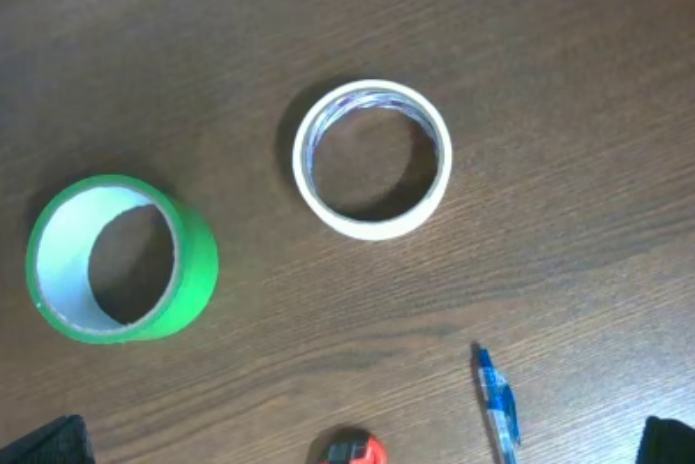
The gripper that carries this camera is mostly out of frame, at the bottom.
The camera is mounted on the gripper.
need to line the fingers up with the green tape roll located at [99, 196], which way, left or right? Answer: The answer is left.
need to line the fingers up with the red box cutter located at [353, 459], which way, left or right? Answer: The answer is left.
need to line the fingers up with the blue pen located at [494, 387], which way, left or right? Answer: The answer is right.
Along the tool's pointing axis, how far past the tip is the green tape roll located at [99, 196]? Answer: It's 22.7 cm.
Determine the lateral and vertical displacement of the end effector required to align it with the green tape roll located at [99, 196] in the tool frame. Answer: Move the gripper 15.3 cm left and 4.1 cm down.
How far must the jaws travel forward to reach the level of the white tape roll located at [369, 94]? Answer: Around 27.0 cm to go.
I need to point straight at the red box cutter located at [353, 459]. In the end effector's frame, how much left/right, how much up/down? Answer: The alignment correction needed for the red box cutter located at [353, 459] in gripper coordinates is 1.0 cm left and 17.2 cm down.
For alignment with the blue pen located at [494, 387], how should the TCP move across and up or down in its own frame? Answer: To center the blue pen located at [494, 387] on the tool axis, the gripper moves 6.8 cm right and 13.9 cm down.
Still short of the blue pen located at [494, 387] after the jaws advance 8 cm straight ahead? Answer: yes
